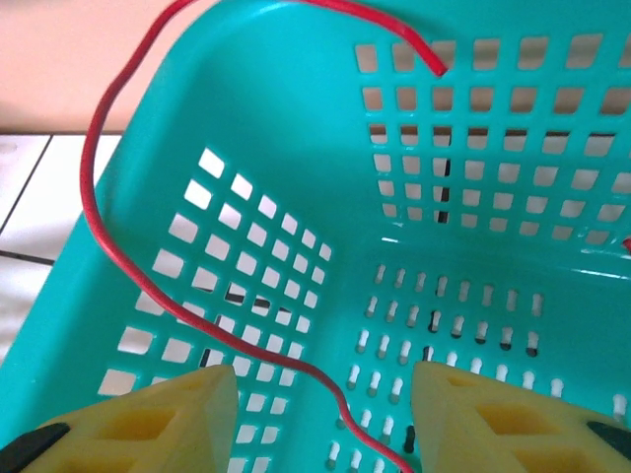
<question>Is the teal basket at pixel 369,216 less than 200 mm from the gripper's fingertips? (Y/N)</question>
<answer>Y</answer>
